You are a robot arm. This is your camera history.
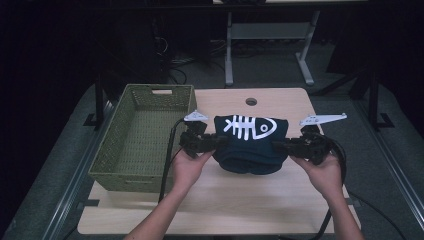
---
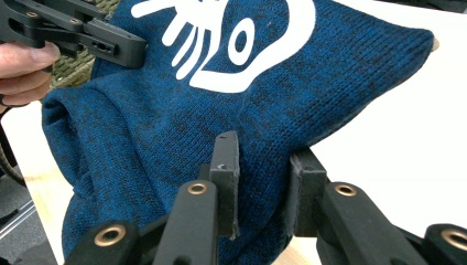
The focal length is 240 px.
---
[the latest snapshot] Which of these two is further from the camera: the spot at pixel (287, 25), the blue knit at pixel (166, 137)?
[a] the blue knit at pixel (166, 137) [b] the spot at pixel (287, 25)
a

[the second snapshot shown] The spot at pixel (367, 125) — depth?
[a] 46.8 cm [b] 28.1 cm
b

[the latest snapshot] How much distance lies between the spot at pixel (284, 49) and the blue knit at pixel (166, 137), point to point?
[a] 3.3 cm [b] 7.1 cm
b

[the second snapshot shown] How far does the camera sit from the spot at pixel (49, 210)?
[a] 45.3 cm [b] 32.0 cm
b

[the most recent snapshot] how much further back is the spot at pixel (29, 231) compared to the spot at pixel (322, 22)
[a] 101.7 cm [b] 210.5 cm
a

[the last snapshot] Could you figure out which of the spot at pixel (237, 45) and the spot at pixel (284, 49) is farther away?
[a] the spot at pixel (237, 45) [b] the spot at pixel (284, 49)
a

